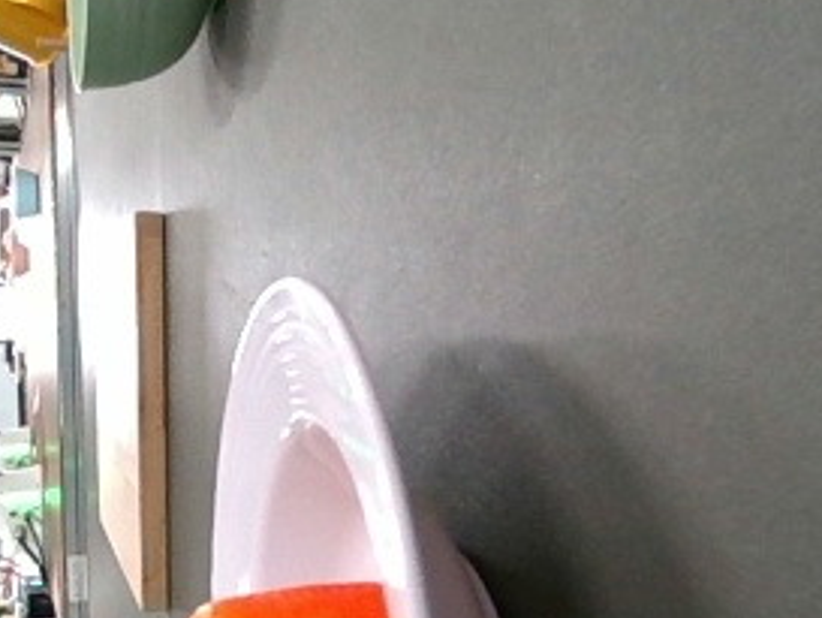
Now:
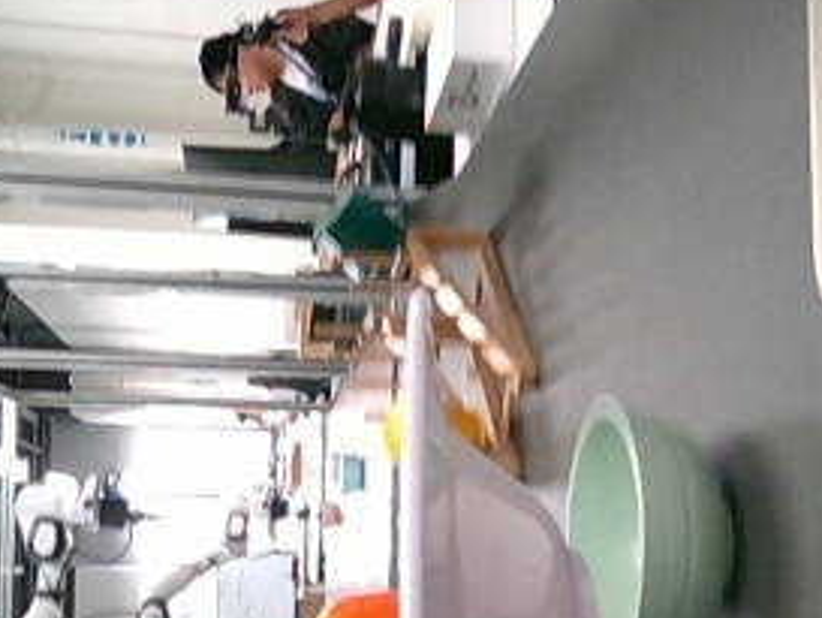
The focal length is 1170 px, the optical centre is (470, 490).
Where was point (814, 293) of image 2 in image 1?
out of view
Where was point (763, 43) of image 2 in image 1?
out of view
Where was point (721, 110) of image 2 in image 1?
out of view
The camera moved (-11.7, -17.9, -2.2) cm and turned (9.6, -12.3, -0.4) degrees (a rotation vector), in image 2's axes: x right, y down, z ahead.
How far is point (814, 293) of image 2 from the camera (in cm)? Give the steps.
Match in image 1: out of view, so can't triangulate
Depth ≈ 47.2 cm
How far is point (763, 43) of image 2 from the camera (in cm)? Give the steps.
Match in image 1: out of view, so can't triangulate
Depth ≈ 52.9 cm
